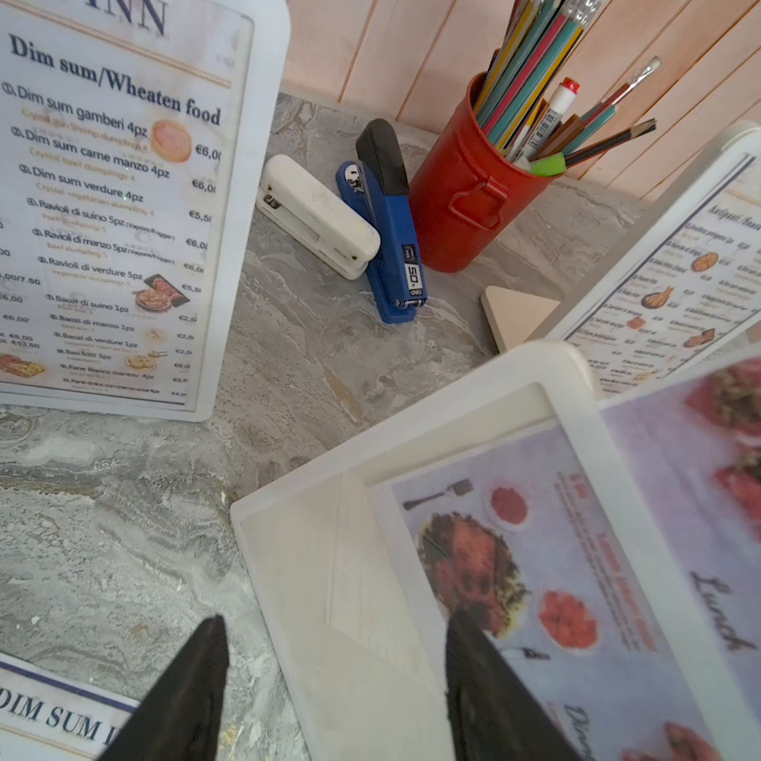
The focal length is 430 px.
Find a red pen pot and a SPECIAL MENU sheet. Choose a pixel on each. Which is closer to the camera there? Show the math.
Red pen pot: at (470, 191), depth ≈ 31.5 cm
SPECIAL MENU sheet: at (1, 146), depth ≈ 14.1 cm
Comparison: 14.1 < 31.5
Closer: SPECIAL MENU sheet
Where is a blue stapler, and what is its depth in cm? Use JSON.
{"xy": [373, 186], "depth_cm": 34.4}
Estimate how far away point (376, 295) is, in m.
0.36
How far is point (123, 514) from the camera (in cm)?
25.1
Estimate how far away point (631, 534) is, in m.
0.11
